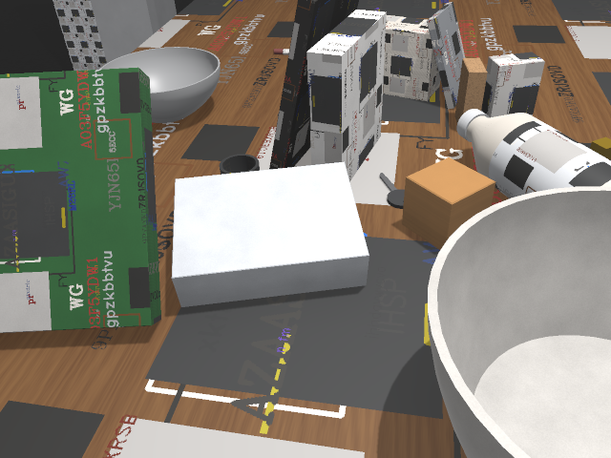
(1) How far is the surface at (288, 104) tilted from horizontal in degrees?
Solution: approximately 90 deg
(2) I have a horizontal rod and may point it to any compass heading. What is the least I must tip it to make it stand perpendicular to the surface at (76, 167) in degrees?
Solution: approximately 37 deg
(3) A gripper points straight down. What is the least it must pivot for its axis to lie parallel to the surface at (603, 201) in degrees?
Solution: approximately 6 deg
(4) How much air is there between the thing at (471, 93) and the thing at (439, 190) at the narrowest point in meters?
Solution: approximately 0.139 metres
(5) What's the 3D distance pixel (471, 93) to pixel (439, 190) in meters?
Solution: approximately 0.194 metres
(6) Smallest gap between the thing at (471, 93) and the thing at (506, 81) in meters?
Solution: approximately 0.017 metres
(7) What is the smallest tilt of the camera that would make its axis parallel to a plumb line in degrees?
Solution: approximately 52 deg
